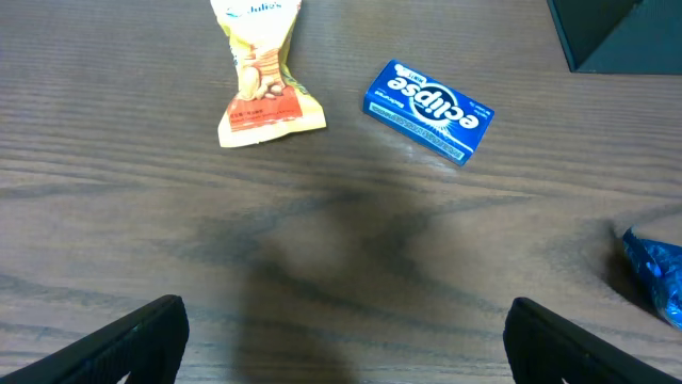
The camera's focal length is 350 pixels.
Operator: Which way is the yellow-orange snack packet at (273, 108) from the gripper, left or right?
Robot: left
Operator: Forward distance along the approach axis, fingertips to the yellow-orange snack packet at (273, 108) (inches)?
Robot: 5.5 in
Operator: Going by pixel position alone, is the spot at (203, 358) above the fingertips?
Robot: no
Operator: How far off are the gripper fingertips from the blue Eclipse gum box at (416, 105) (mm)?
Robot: 156 mm
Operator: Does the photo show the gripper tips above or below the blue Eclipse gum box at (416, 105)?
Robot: below
